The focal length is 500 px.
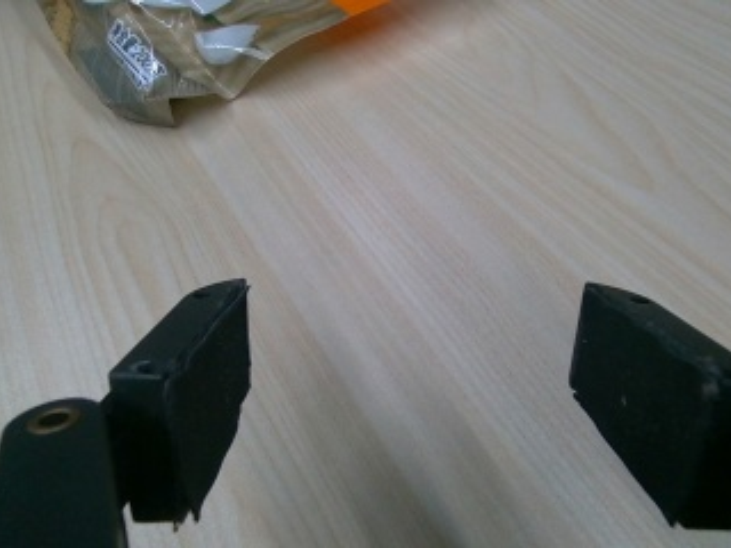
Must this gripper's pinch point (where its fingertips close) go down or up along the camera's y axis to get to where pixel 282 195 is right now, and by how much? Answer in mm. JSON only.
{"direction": "up", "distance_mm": 37}

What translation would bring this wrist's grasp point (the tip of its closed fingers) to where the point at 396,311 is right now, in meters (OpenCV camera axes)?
(0.001, 0.003, 0.042)

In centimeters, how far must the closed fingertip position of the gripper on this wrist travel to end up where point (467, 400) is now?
4.4

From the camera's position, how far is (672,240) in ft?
0.546

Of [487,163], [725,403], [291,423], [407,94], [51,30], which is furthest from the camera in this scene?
[51,30]

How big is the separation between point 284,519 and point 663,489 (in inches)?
3.45

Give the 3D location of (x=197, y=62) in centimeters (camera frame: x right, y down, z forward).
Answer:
(-6.7, -8.4, 19.7)

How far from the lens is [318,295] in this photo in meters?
0.158

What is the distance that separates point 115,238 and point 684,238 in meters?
0.195

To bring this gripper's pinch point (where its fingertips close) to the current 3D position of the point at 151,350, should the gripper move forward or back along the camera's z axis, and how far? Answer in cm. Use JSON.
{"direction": "back", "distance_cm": 4.3}

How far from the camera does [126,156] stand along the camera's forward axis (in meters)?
0.192

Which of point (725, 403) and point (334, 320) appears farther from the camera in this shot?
point (334, 320)

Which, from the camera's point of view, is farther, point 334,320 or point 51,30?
point 51,30

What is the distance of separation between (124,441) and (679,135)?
212 millimetres

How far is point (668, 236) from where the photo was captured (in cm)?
16.7

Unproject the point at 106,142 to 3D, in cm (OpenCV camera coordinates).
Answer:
(-10.4, -5.3, 19.7)

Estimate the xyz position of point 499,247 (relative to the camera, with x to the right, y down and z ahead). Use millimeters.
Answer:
(45, -9, 166)

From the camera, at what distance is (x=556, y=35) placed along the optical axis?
22.6cm

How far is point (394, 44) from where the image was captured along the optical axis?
225 millimetres

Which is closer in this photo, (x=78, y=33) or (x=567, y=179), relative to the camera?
(x=567, y=179)

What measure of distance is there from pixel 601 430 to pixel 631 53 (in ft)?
0.635

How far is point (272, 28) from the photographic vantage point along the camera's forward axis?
0.201 meters

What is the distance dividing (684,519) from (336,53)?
0.692 feet

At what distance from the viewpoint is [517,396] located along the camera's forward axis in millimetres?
140

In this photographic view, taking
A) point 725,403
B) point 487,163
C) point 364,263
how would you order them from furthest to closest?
point 487,163
point 364,263
point 725,403

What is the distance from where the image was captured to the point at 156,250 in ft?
0.554

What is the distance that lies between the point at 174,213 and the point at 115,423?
12.5 centimetres
